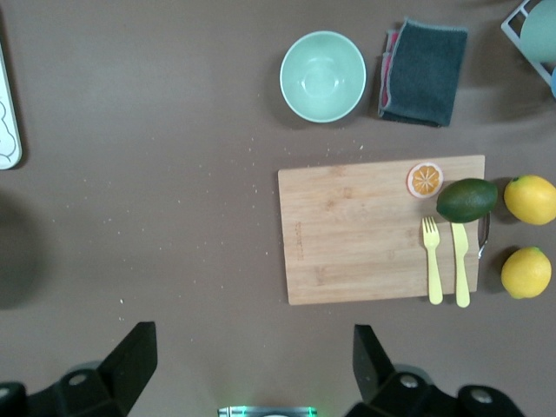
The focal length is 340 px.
Estimate how far the cutting board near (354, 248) sits to the left or right of the gripper tips.
[a] 139 mm to the right [b] 139 mm to the left
[a] 139 mm to the right
What's the forward offset of the cutting board from the fingertips along the tool axis?
[a] 397 mm [b] 195 mm [c] 47 mm [d] 96 mm
[a] 397 mm
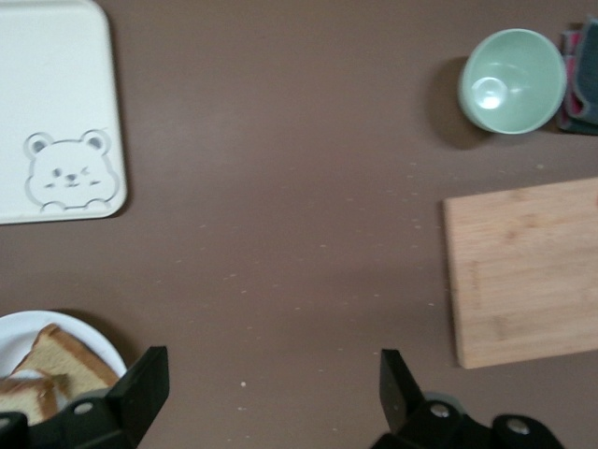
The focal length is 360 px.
Estimate how far the slice near (57, 353) sits to the left or right of the gripper tips.
[a] 293 mm to the right [b] 293 mm to the left
[b] 293 mm to the left
What's the forward offset of the cutting board near (521, 243) from the fingertips along the tool axis?
[a] 625 mm [b] 318 mm
[b] 318 mm
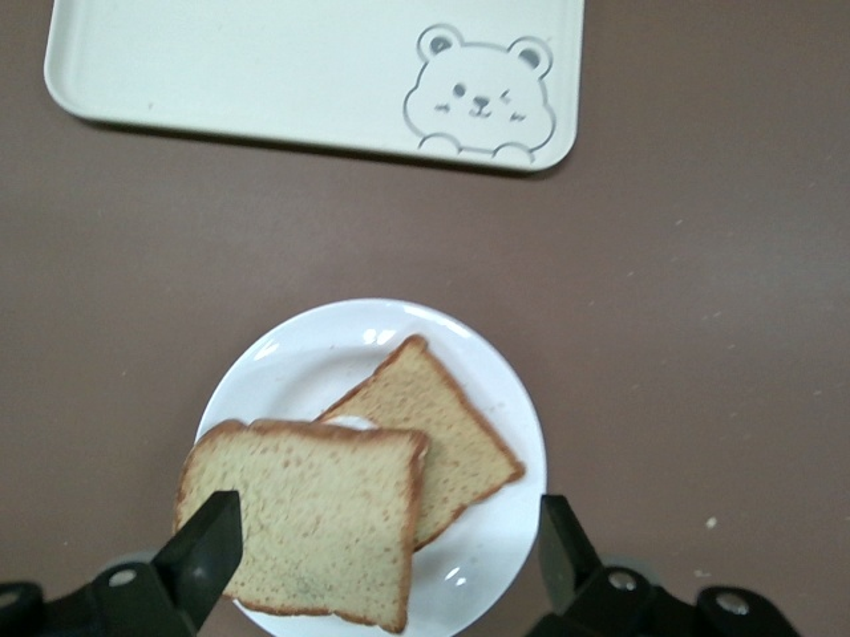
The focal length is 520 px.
Estimate how far the slice near (332, 494) sits to the left or right of the gripper tips.
[a] 43 mm to the right [b] 43 mm to the left
[b] 43 mm to the left
What's the forward offset of the plate near (316, 354) from the fingertips along the tool axis?
[a] 668 mm [b] 349 mm [c] 183 mm
[c] 183 mm
